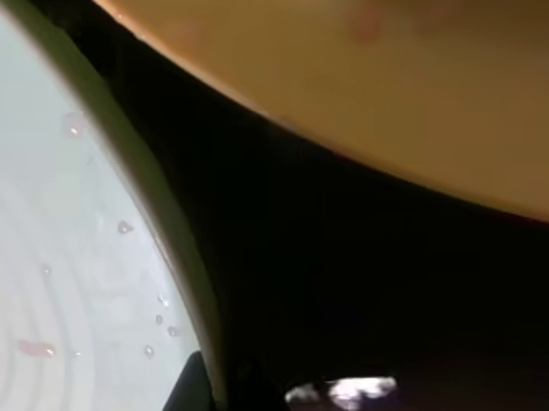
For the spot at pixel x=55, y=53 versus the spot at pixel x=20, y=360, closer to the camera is the spot at pixel x=55, y=53.
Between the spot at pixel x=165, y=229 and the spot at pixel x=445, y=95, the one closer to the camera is the spot at pixel x=445, y=95.
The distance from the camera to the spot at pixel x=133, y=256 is 3.7 inches.
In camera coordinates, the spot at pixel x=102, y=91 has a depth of 3.4 inches.
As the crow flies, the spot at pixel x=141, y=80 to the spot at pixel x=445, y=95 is 1.8 inches.
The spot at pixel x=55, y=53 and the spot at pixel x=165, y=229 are 1.3 inches apart.
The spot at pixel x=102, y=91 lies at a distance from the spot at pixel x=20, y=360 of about 2.6 inches.
